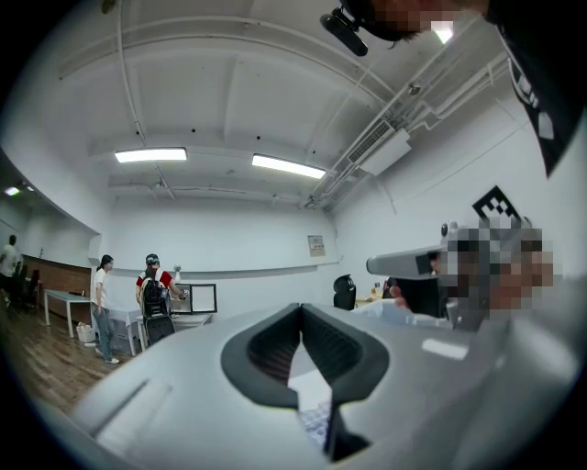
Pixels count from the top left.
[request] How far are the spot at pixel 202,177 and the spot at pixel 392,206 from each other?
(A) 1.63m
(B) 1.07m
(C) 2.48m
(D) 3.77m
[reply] (D) 3.77m
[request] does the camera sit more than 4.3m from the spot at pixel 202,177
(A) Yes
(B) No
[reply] (B) No
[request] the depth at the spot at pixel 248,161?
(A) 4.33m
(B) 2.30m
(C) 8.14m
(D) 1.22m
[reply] (B) 2.30m
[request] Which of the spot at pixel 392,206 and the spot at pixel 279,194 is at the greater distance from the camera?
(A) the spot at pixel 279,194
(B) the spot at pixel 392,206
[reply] (A) the spot at pixel 279,194
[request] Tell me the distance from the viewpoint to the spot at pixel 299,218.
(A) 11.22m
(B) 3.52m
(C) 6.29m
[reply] (B) 3.52m
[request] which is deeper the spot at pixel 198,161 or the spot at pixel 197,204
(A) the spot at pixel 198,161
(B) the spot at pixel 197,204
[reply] (B) the spot at pixel 197,204
